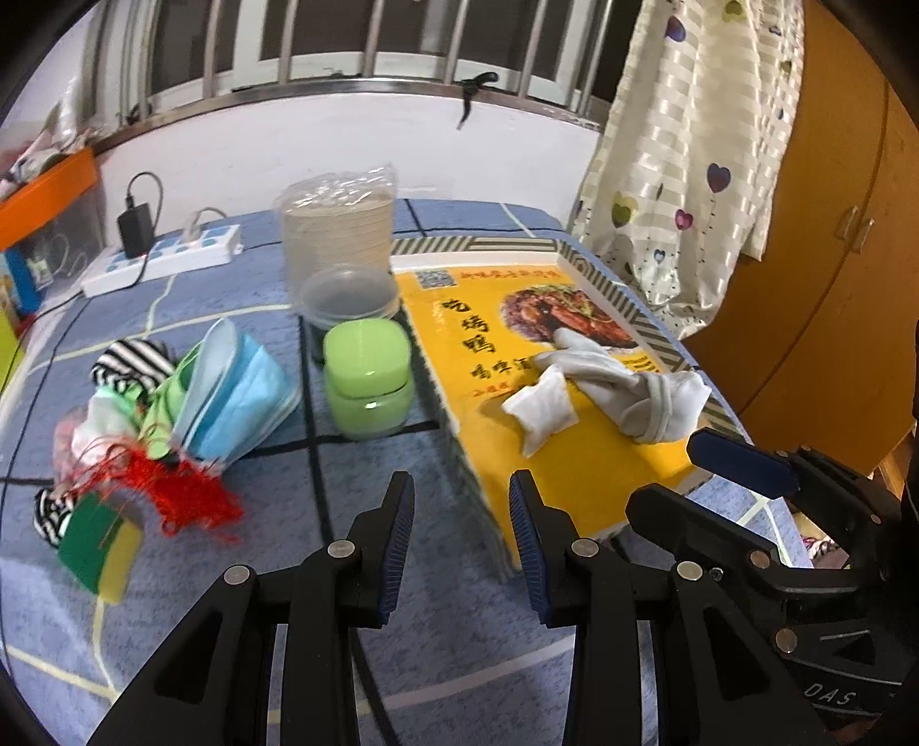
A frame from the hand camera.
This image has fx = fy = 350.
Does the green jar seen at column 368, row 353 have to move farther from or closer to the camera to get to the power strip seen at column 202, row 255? farther
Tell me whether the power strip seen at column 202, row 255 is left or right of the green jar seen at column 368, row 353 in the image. left
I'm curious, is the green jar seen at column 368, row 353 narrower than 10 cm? yep
